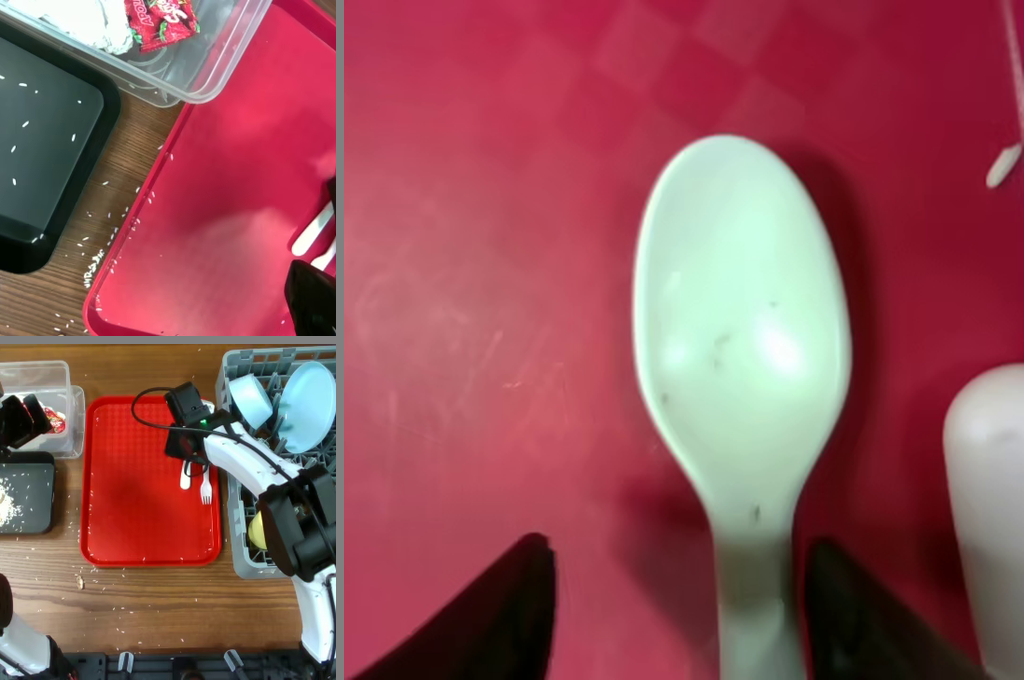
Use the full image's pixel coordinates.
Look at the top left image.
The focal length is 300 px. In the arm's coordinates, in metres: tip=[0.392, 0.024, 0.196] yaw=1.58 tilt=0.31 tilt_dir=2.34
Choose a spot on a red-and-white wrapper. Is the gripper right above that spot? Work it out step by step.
Red-and-white wrapper: pixel (160, 19)
Spot straight below the gripper: (92, 157)
Gap right in the picture ≈ 0.051 m
Gap up in the picture ≈ 0.112 m
Picture right, in the arm's axes = (cos(yaw), sin(yaw)) = (cos(1.58), sin(1.58)) = (-0.009, 1.000)
Picture up, in the arm's axes = (-sin(yaw), cos(yaw)) = (-1.000, -0.009)
Move = gap right × picture right + gap up × picture up = 0.051 × (-0.009, 1.000) + 0.112 × (-1.000, -0.009) = (-0.112, 0.050) m
New position = tip + move = (0.392, 0.024) + (-0.112, 0.050) = (0.280, 0.074) m
Length of the move = √((-0.112)² + 0.050²) = 0.123 m
Lined up (within 0.02 m)? 0.123 ≥ 0.02, so no
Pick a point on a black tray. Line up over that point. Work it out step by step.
Black tray: pixel (49, 121)
Spot straight below the gripper: (92, 157)
Gap right in the picture ≈ -0.037 m
Gap up in the picture ≈ 0.032 m
Picture right, in the arm's axes = (cos(yaw), sin(yaw)) = (cos(1.58), sin(1.58)) = (-0.009, 1.000)
Picture up, in the arm's axes = (-sin(yaw), cos(yaw)) = (-1.000, -0.009)
Move = gap right × picture right + gap up × picture up = -0.037 × (-0.009, 1.000) + 0.032 × (-1.000, -0.009) = (-0.032, -0.037) m
New position = tip + move = (0.392, 0.024) + (-0.032, -0.037) = (0.360, -0.013) m
Length of the move = √((-0.032)² + (-0.037)²) = 0.049 m
Lined up to begin with (within 0.02 m)? 0.049 ≥ 0.02, so no
